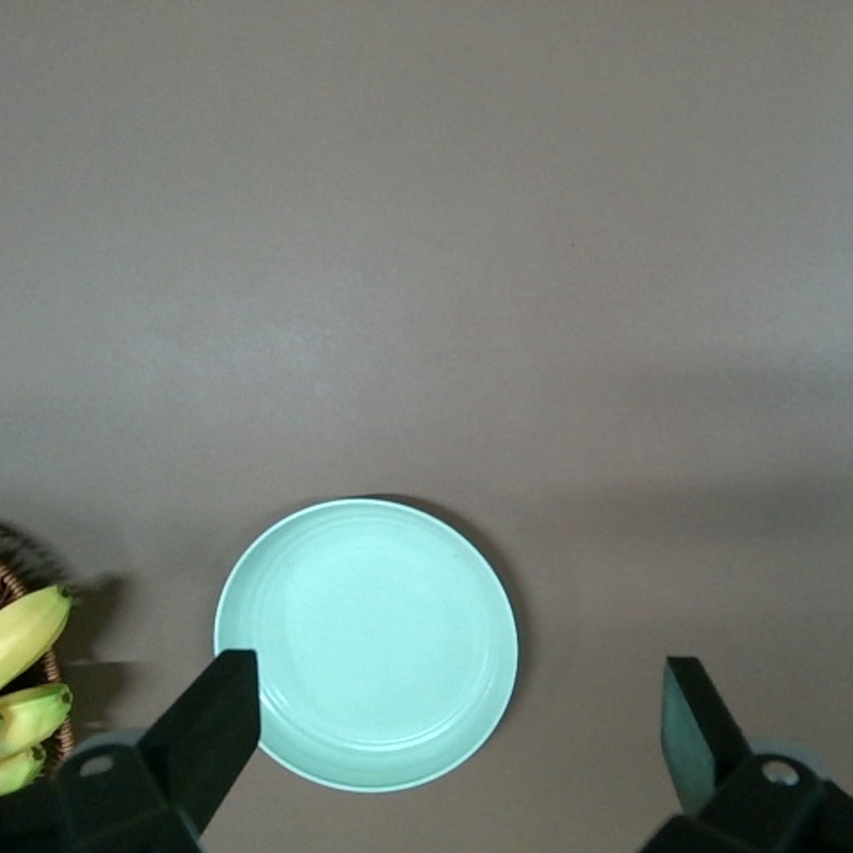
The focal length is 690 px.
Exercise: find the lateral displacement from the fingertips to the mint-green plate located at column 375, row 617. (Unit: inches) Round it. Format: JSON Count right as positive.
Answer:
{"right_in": -3}
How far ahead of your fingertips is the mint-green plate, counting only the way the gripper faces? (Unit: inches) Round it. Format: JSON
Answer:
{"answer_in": 12}
